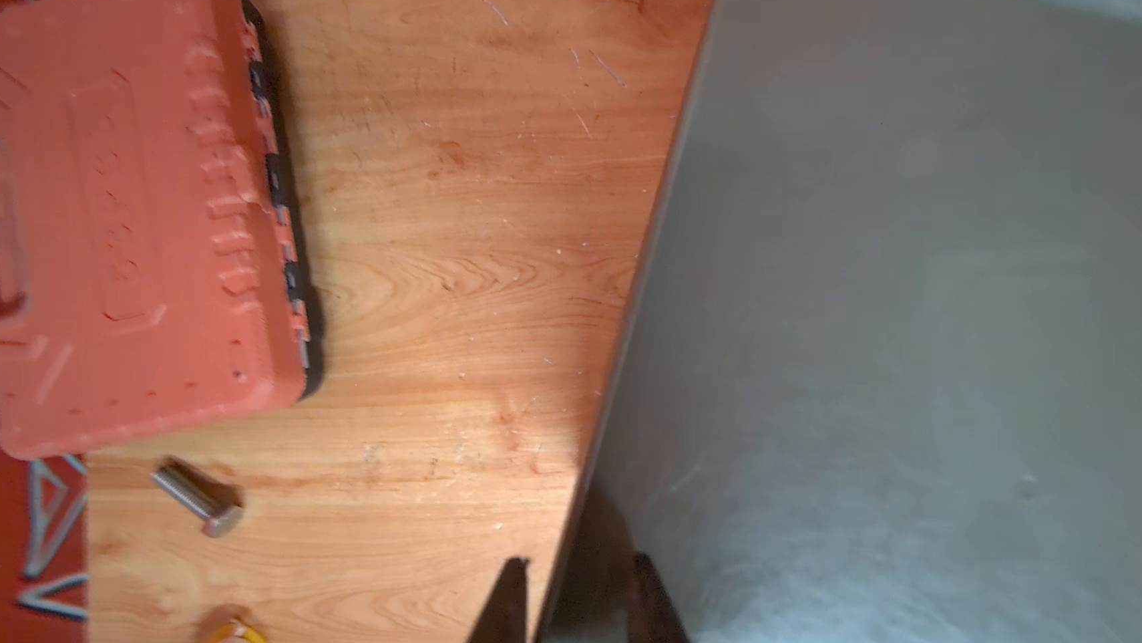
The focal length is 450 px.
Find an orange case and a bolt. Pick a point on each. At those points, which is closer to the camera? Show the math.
Orange case: at (116, 130), depth ~ 26.7 cm
Bolt: at (218, 512), depth ~ 31.0 cm
Comparison: 26.7 < 31.0
Closer: orange case
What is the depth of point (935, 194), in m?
0.096
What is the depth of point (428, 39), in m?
0.311
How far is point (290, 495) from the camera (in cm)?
31.9
